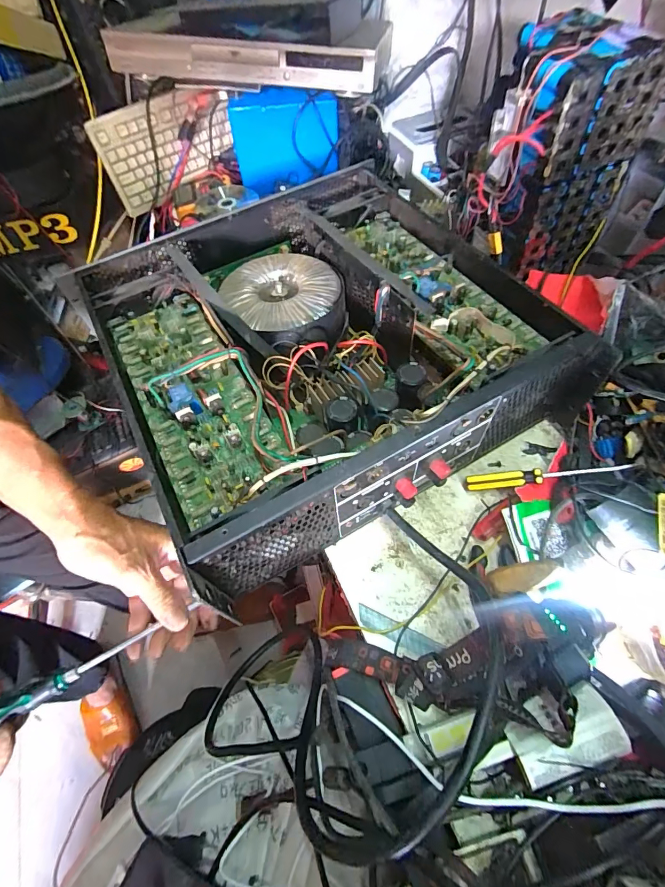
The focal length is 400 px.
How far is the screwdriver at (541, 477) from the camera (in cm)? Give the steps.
Edges: (462, 484), (640, 466)
Physical size across the view ≈ 19.2 cm
Apparent size = √((640 - 462)² + (484 - 466)²) = 179 px
Depth = focal length · physical size / apparent size = 400 · 19.2 / 179 = 42.9 cm
